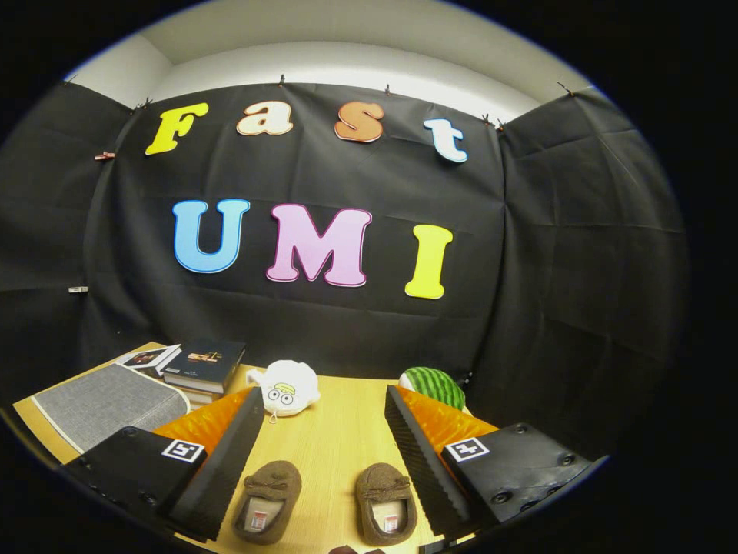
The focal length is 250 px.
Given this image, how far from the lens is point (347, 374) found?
0.931 meters

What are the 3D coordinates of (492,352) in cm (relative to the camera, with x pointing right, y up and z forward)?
(58.3, -38.5, 102.0)

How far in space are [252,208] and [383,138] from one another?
0.606 metres

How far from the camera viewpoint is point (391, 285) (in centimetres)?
94.0

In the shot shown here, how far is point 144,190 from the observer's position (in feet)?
2.224

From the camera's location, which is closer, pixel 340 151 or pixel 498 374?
pixel 340 151

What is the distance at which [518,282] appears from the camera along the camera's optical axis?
971 mm

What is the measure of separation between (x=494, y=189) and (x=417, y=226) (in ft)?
1.582

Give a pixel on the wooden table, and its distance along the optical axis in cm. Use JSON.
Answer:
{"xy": [330, 439], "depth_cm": 43.8}

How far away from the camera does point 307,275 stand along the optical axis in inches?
34.18

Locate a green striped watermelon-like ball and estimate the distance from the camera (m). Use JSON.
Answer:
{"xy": [436, 386], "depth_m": 0.518}

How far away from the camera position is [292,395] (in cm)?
51.0

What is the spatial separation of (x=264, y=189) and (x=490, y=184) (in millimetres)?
971

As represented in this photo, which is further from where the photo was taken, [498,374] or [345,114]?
[498,374]

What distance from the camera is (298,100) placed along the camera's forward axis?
0.780 metres

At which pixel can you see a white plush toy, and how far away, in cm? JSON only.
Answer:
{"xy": [289, 388], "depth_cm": 51.5}

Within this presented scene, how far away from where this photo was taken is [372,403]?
0.623 meters

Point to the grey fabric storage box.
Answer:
[108,403]

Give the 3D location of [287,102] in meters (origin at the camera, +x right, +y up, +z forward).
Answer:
(-0.298, 0.851, 0.774)

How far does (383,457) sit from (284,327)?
630mm

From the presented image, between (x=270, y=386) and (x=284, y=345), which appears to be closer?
(x=270, y=386)
